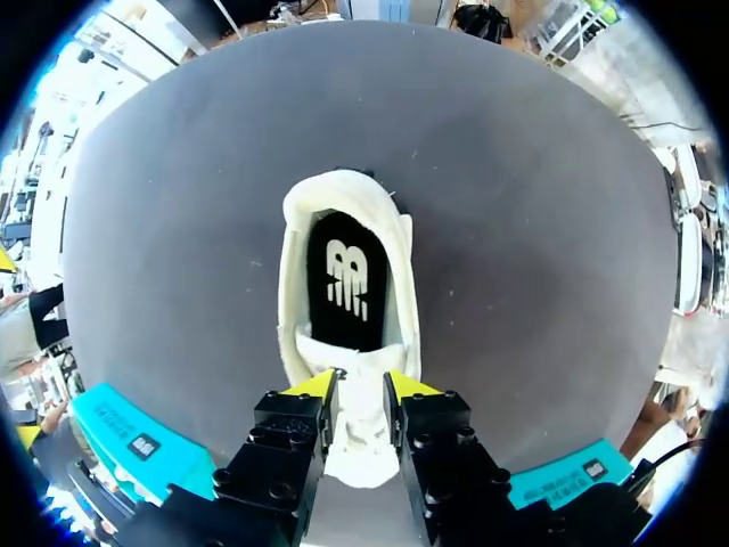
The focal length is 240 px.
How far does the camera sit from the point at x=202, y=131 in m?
0.207
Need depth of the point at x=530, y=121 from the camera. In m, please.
0.186
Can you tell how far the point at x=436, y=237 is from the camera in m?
0.207
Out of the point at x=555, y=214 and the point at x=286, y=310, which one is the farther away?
point at x=555, y=214
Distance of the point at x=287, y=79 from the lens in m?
0.197
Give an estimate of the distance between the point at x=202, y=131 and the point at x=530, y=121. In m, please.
0.397
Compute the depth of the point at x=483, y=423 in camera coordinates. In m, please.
0.222
